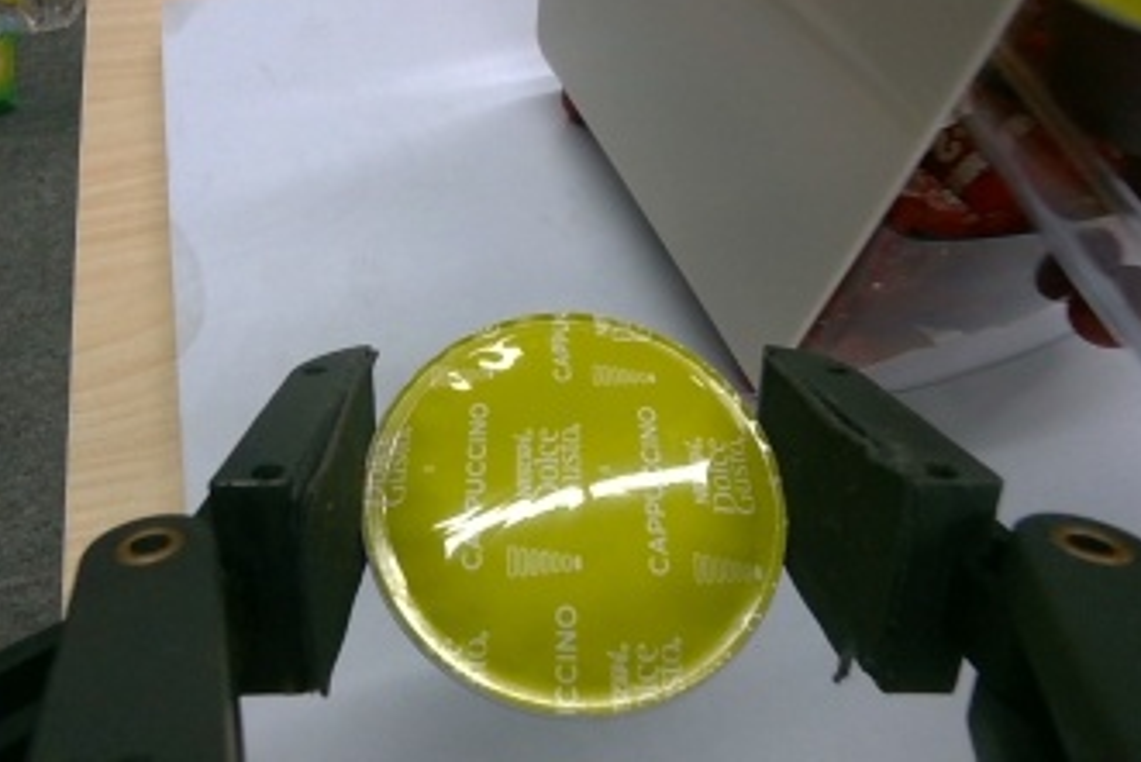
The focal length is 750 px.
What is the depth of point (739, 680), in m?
0.168
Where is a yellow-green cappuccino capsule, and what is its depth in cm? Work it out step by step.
Pixel: (573, 512)
Endpoints: (367, 513), (784, 513)
Size in pixels = 784 - 367 = 417 px
Actual size ≈ 4.5 cm
Depth = focal length × actual size / size in pixels = 750 × 4.5 / 417 = 8.1 cm
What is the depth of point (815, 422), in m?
0.085
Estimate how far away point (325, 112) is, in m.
0.271
